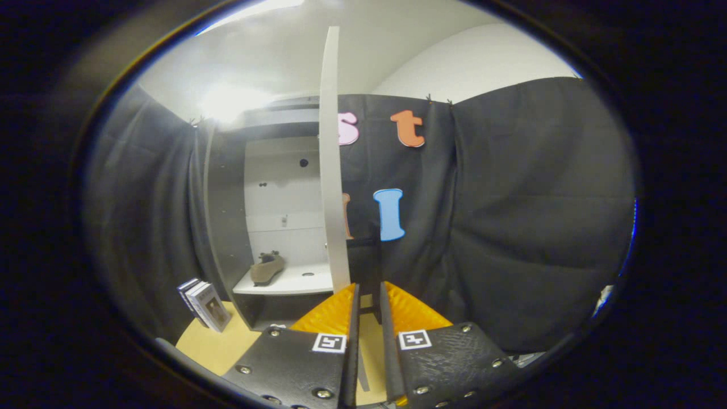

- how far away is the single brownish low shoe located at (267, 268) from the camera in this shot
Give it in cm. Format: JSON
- {"answer_cm": 49}
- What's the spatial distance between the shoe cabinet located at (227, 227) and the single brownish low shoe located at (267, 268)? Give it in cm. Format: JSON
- {"answer_cm": 20}
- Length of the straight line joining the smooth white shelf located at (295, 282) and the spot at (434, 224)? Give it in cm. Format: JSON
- {"answer_cm": 83}
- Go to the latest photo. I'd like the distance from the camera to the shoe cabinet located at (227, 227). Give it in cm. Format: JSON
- {"answer_cm": 48}
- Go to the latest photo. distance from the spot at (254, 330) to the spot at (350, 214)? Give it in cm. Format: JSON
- {"answer_cm": 79}
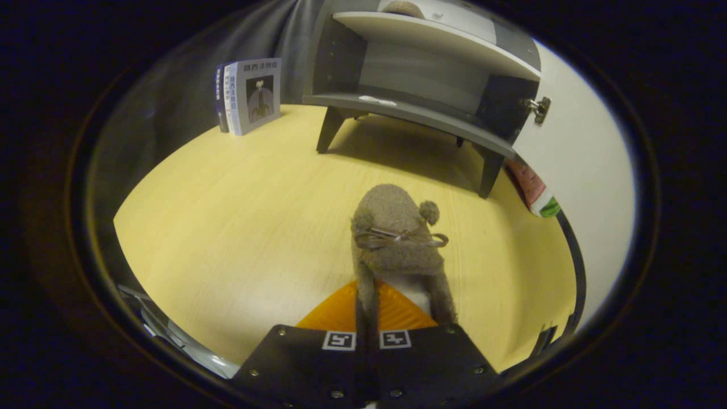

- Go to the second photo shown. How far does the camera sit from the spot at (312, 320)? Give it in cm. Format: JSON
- {"answer_cm": 9}
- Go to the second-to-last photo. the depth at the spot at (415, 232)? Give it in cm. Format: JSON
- {"answer_cm": 104}
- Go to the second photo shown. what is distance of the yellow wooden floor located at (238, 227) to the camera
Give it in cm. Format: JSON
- {"answer_cm": 20}
